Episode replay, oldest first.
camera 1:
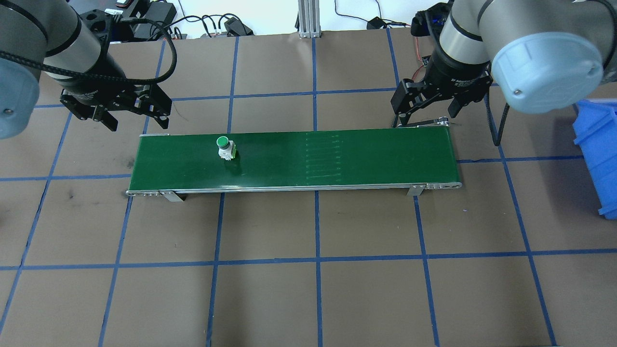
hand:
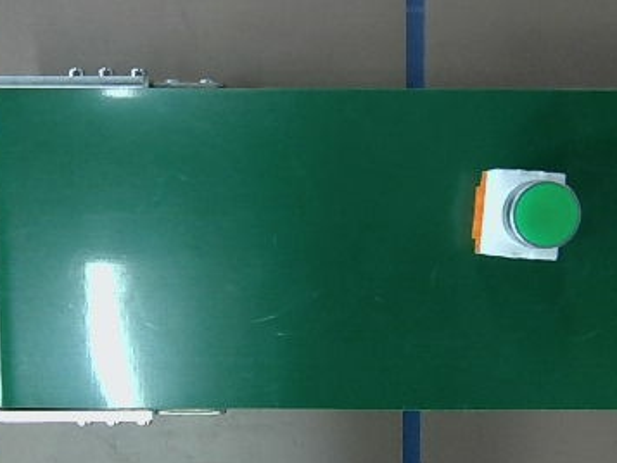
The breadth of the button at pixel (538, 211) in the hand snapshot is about 1.1 in.
